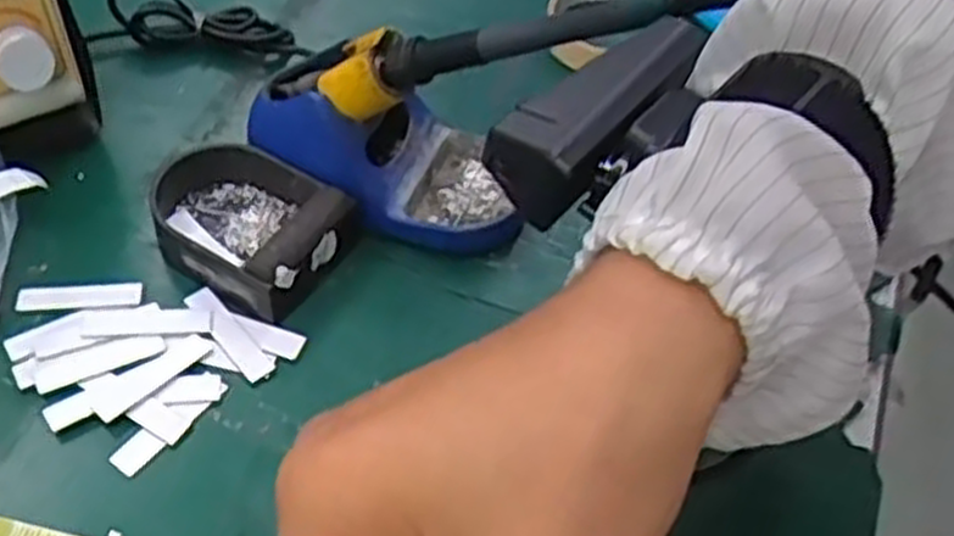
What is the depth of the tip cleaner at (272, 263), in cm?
51.3
